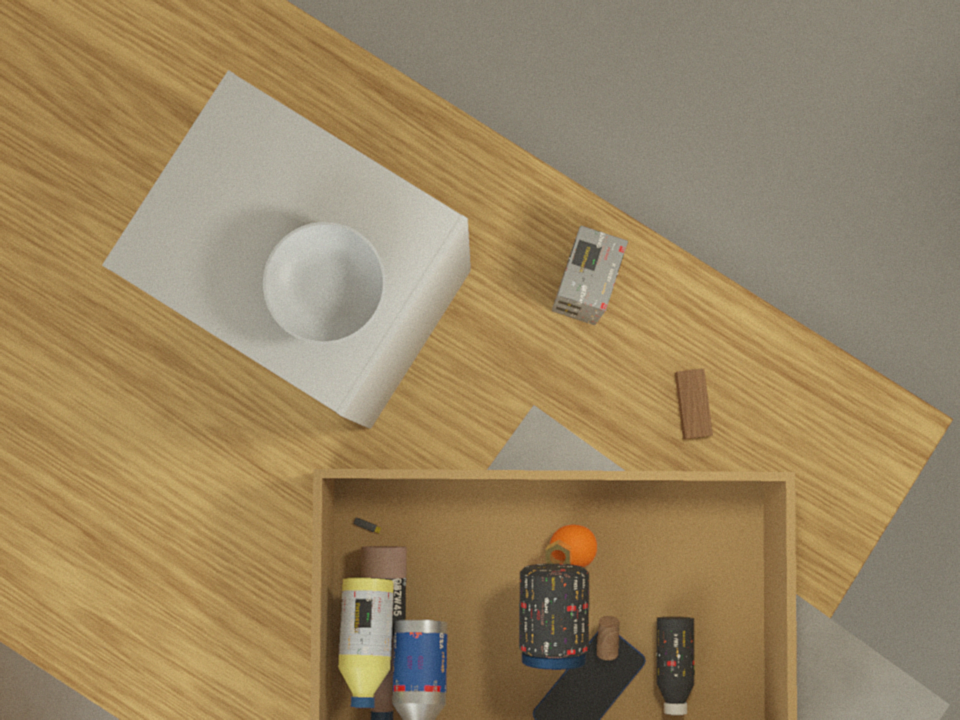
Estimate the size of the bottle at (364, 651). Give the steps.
Physical size ~ 15.9 cm
Edge pixels: (362, 706), (368, 579)
Size in pixels = sqrt((368 - 362)**2 + (706 - 579)**2) = 127 px
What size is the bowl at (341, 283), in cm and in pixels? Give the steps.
Physical size ~ 13.1 cm
Edge pixels: (263, 283), (385, 283)
Size in pixels = 385 - 263 = 122 px
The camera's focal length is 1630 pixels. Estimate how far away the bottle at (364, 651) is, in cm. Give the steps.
Distance from the camera = focal length * physical size / size in pixels = 1630 * 15.9 / 127 = 204.1 cm
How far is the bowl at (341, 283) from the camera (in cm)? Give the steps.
Distance from the camera = focal length * physical size / size in pixels = 1630 * 13.1 / 122 = 175.0 cm
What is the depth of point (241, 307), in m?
1.768
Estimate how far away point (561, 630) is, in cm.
202.6
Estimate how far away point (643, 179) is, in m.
3.031
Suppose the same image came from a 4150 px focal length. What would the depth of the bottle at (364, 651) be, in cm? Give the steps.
Distance from the camera = focal length * physical size / size in pixels = 4150 * 15.9 / 127 = 519.6 cm
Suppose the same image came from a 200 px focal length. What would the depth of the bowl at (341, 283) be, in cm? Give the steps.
Distance from the camera = focal length * physical size / size in pixels = 200 * 13.1 / 122 = 21.5 cm
